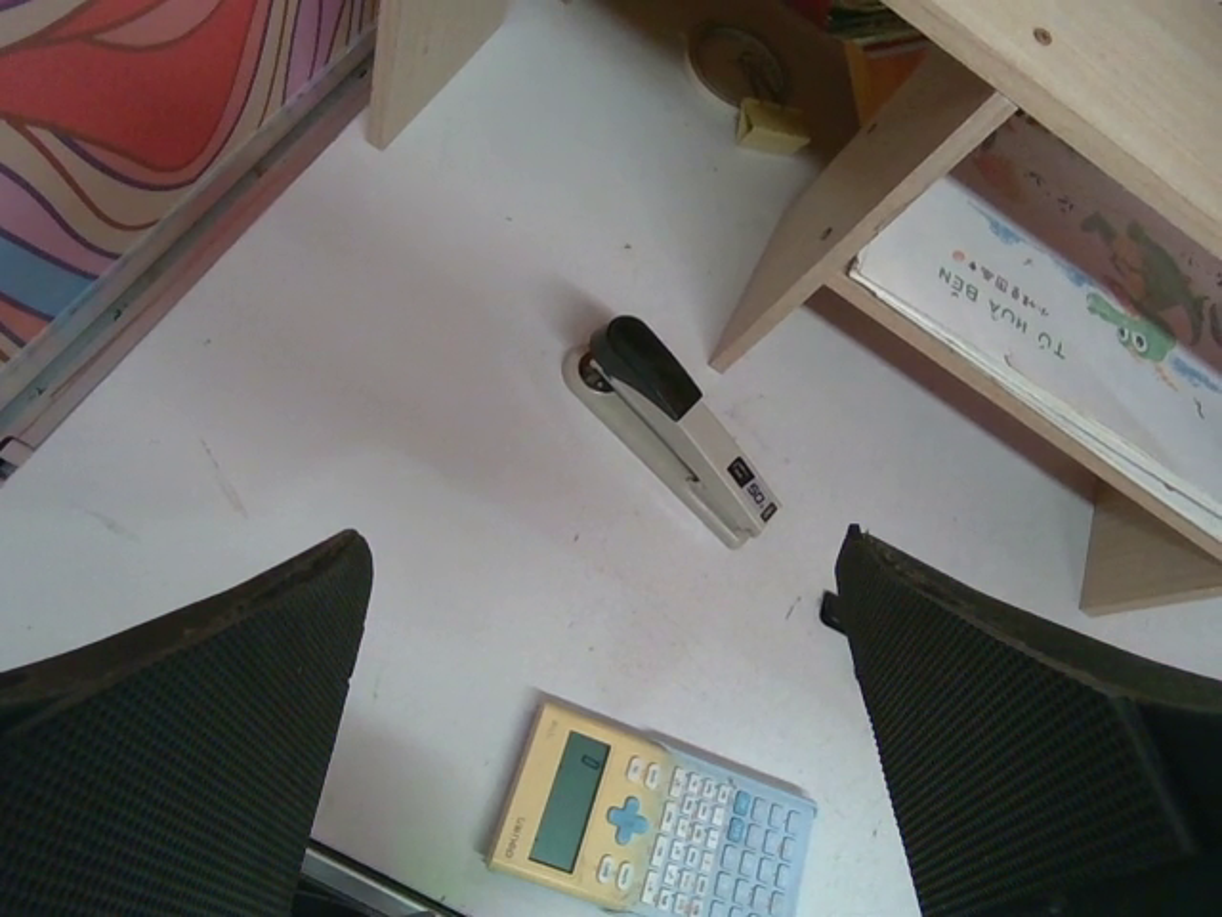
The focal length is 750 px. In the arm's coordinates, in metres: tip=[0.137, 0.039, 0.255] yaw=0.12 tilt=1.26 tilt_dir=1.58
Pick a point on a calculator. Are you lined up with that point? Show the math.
Calculator: pixel (631, 822)
Going straight down, the gripper lands at: (427, 664)
Error right in the image ≈ 0.101 m
Error up in the image ≈ -0.073 m
Image right, in the arm's axes = (cos(yaw), sin(yaw)) = (cos(0.12), sin(0.12)) = (0.993, 0.120)
Image up, in the arm's axes = (-sin(yaw), cos(yaw)) = (-0.120, 0.993)
Move = error right × image right + error up × image up = 0.101 × (0.993, 0.120) + (-0.073) × (-0.120, 0.993) = (0.109, -0.060) m
Goal = tip + move = (0.137, 0.039) + (0.109, -0.060) = (0.246, -0.021) m
Distance to move = √(0.109² + (-0.060)²) = 0.124 m
Lined up (within 0.02 m)? 0.124 ≥ 0.02, so no
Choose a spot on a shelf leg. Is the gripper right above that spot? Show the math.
Shelf leg: pixel (944, 113)
Going straight down, the gripper lands at: (427, 664)
Error right in the image ≈ 0.172 m
Error up in the image ≈ 0.218 m
Image right, in the arm's axes = (cos(yaw), sin(yaw)) = (cos(0.12), sin(0.12)) = (0.993, 0.120)
Image up, in the arm's axes = (-sin(yaw), cos(yaw)) = (-0.120, 0.993)
Move = error right × image right + error up × image up = 0.172 × (0.993, 0.120) + 0.218 × (-0.120, 0.993) = (0.145, 0.237) m
Goal = tip + move = (0.137, 0.039) + (0.145, 0.237) = (0.282, 0.276) m
Distance to move = √(0.145² + 0.237²) = 0.278 m
Lined up (within 0.02 m)? 0.278 ≥ 0.02, so no
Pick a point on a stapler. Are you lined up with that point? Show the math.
Stapler: pixel (625, 377)
Going straight down, the gripper lands at: (427, 664)
Error right in the image ≈ 0.087 m
Error up in the image ≈ 0.151 m
Image right, in the arm's axes = (cos(yaw), sin(yaw)) = (cos(0.12), sin(0.12)) = (0.993, 0.120)
Image up, in the arm's axes = (-sin(yaw), cos(yaw)) = (-0.120, 0.993)
Move = error right × image right + error up × image up = 0.087 × (0.993, 0.120) + 0.151 × (-0.120, 0.993) = (0.068, 0.160) m
Goal = tip + move = (0.137, 0.039) + (0.068, 0.160) = (0.205, 0.199) m
Distance to move = √(0.068² + 0.160²) = 0.174 m
Lined up (within 0.02 m)? 0.174 ≥ 0.02, so no
